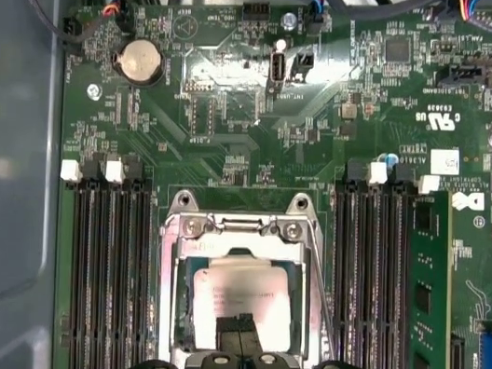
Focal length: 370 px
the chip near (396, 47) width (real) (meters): 0.011
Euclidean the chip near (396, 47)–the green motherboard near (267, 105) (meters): 0.067
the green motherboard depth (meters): 0.178
